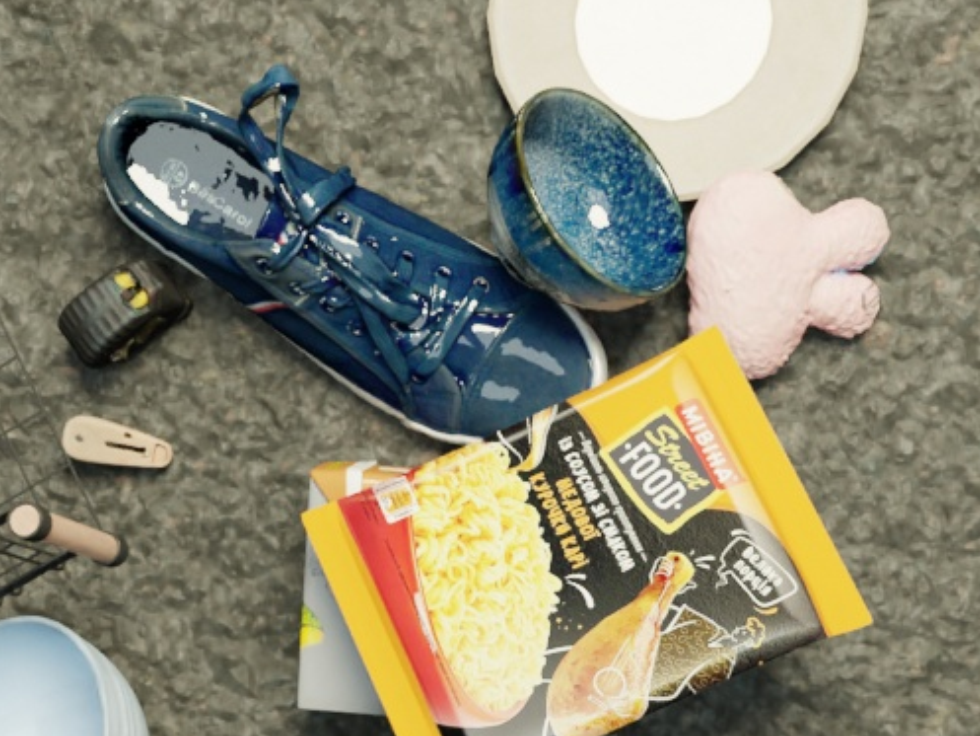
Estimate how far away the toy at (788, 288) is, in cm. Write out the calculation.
Endpoints: (761, 172), (761, 379)
Physical size ~ 10.5 cm
Apparent size = 379 - 172 = 207 px
Focal length ~ 1810 px
Distance from the camera = focal length * physical size / apparent size = 1810 * 10.5 / 207 = 91.8 cm
